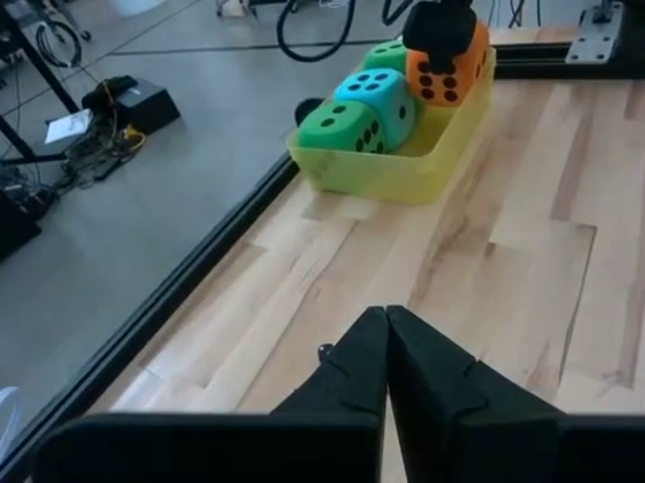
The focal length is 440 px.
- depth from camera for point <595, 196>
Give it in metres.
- 0.408 m, roughly.
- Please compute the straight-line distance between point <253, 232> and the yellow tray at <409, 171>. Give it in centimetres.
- Close to 19.7 cm.
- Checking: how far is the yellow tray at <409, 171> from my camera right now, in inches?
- Depth: 17.7 in.
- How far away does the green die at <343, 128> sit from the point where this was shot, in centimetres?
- That's 47.5 cm.
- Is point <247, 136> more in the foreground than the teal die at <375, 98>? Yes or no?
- No.
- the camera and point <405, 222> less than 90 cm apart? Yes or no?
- Yes.
